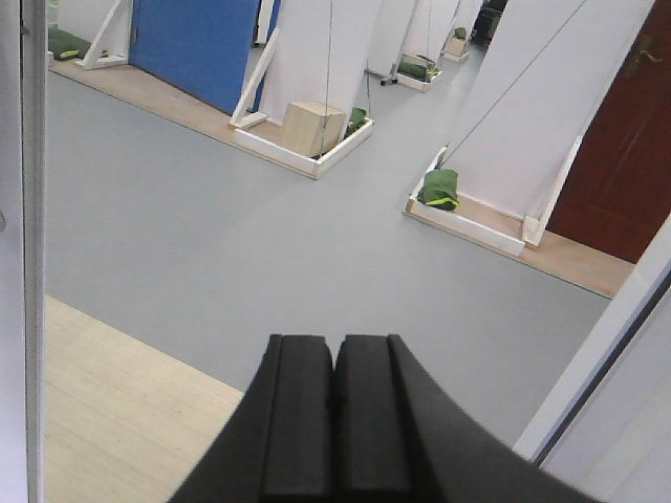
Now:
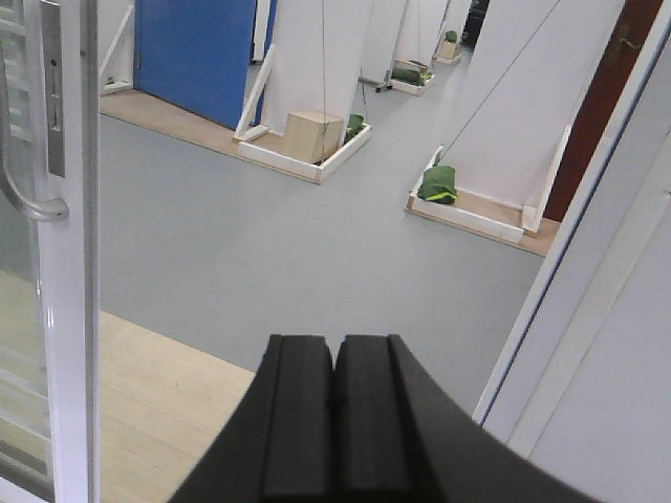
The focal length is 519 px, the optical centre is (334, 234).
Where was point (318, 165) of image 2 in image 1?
[316, 159]
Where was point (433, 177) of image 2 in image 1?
[435, 181]
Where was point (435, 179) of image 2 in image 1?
[437, 183]
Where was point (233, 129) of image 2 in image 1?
[229, 114]
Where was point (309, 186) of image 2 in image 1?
[305, 180]
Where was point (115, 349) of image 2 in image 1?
[81, 351]
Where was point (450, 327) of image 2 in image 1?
[444, 344]
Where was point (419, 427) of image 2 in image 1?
on the gripper
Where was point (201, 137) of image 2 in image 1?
[195, 121]
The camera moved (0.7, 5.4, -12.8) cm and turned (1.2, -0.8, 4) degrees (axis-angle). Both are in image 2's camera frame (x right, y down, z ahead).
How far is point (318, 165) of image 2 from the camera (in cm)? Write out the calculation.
Match in image 1: (316, 159)
Lens distortion: small
Corrected for the turn = (316, 159) rotated by (-1.2, 0.8, -4) degrees = (318, 171)
Shift in y = 171 - 165 = 6 px, too small to triangulate
Depth by eye: about 311.0 cm
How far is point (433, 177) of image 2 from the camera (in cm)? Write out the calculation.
Match in image 1: (435, 181)
Lens distortion: small
Corrected for the turn = (435, 181) rotated by (-1.2, 0.8, -4) degrees = (439, 185)
Shift in y = 185 - 177 = 8 px, too small to triangulate
Depth by eye: about 296.0 cm
